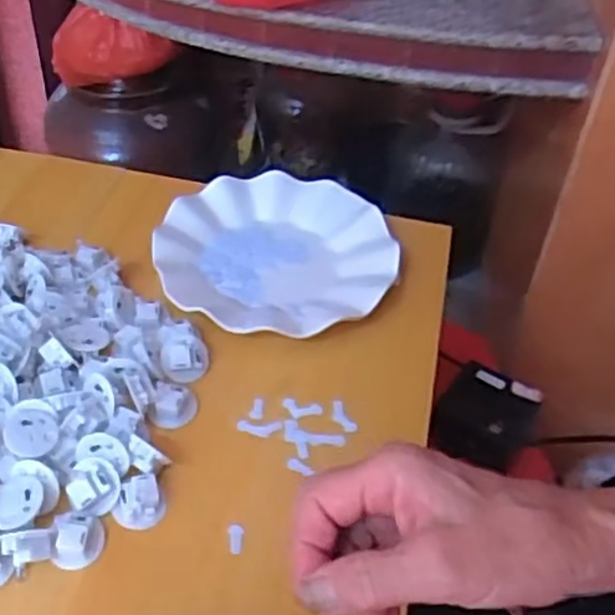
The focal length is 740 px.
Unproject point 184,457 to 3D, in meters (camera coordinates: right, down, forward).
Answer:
(-0.080, 0.092, 0.473)

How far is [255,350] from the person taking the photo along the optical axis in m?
0.542

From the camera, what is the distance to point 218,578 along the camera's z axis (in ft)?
1.388

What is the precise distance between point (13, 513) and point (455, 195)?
102.6 cm

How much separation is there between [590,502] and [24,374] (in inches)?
13.01

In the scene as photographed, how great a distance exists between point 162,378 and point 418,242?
24.7 centimetres

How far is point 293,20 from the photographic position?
2.480ft

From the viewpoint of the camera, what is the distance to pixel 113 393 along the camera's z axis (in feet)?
1.566

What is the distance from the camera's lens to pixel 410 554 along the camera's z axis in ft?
1.103

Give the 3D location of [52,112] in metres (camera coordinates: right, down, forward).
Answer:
(-0.422, -0.322, 1.151)

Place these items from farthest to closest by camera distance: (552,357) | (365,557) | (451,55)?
(552,357) → (451,55) → (365,557)

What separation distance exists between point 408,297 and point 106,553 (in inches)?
11.51

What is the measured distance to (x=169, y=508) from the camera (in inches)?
17.60

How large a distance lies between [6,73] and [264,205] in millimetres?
850

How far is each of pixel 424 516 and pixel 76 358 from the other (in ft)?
0.849

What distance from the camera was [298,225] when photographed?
0.634 metres

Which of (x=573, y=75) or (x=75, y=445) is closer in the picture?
(x=75, y=445)

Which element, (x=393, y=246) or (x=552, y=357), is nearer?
(x=393, y=246)

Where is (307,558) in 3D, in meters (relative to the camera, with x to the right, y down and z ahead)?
(-0.004, 0.109, 0.354)

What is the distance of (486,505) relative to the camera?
34.5 cm

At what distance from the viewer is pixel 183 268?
1.861 ft

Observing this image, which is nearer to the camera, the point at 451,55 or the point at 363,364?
the point at 363,364

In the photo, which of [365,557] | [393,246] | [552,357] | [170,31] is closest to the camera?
[365,557]
